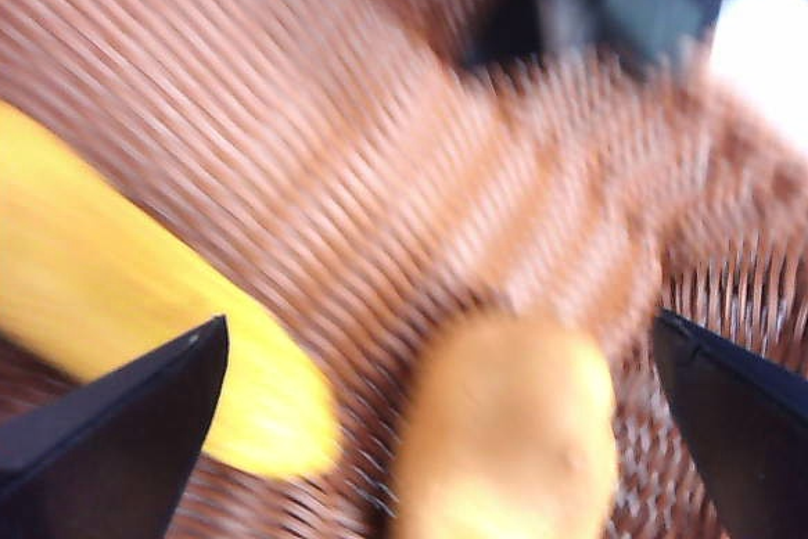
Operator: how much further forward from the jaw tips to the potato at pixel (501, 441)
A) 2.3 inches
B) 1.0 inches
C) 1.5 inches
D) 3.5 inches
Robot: B
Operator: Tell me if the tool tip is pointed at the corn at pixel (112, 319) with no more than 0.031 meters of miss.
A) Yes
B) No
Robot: B
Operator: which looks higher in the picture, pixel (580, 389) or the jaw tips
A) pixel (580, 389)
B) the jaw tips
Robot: B
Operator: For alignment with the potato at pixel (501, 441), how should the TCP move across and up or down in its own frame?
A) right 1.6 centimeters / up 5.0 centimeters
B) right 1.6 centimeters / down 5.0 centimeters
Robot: B
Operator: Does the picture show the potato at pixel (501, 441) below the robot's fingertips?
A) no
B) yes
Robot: B
